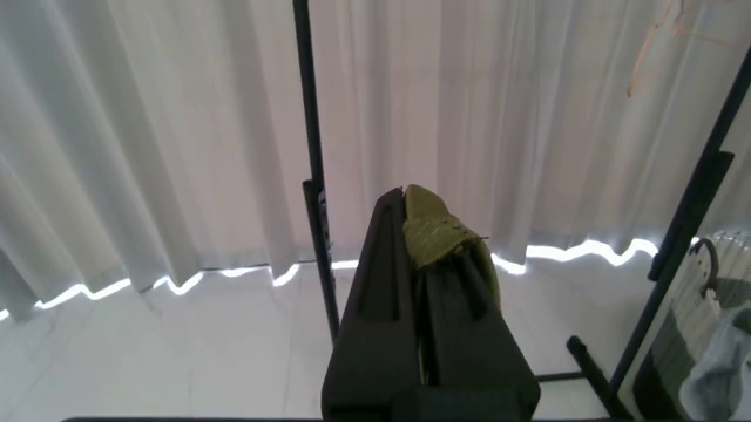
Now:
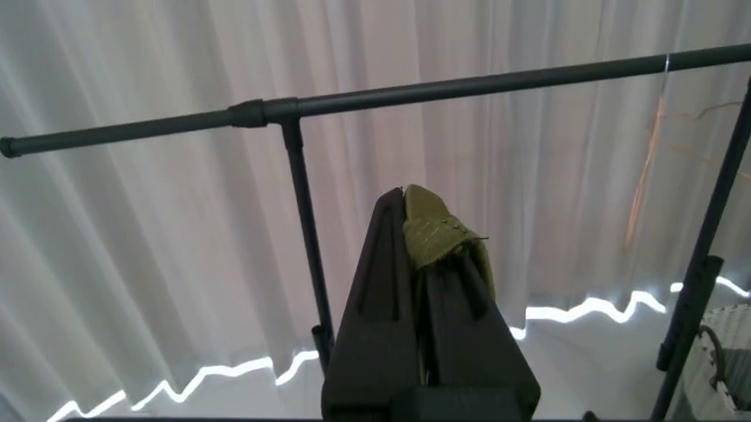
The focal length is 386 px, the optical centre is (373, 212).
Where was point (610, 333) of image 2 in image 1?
[605, 275]
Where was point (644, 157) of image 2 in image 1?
[670, 91]
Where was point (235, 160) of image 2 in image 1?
[247, 47]
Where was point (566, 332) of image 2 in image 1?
[563, 271]
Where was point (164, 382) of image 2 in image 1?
[167, 276]
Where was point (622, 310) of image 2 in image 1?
[620, 253]
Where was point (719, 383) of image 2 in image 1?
[709, 291]
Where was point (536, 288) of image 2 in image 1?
[539, 227]
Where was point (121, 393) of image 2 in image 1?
[127, 280]
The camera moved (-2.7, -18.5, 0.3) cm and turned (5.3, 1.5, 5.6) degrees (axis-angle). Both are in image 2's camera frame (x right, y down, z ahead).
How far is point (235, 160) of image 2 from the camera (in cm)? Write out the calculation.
Match in image 1: (247, 47)
Lens distortion: small
Without the rotation = (247, 47) rotated by (-5.3, -1.5, -5.6) degrees = (227, 99)
Parallax in y = 99 − 160 = -61 px
Pixels from centre = 99 − 212 = -113 px
Depth = (focal length × move down − pixels from centre × move ahead) ÷ parallax = (386 × (-18.5) − (-113) × 0.3) ÷ (-61) = (-7141 − (-33.9)) ÷ (-61) = -7107.1 ÷ (-61) = 116.5 cm
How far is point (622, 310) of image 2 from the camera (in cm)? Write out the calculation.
Match in image 1: (620, 253)
Lens distortion: small
Without the rotation = (620, 253) rotated by (-5.3, -1.5, -5.6) degrees = (613, 265)
Parallax in y = 265 − 310 = -45 px
Pixels from centre = 265 − 212 = 53 px
Depth = (focal length × move down − pixels from centre × move ahead) ÷ parallax = (386 × (-18.5) − 53 × 0.3) ÷ (-45) = (-7141 − 15.9) ÷ (-45) = -7156.9 ÷ (-45) = 159.0 cm
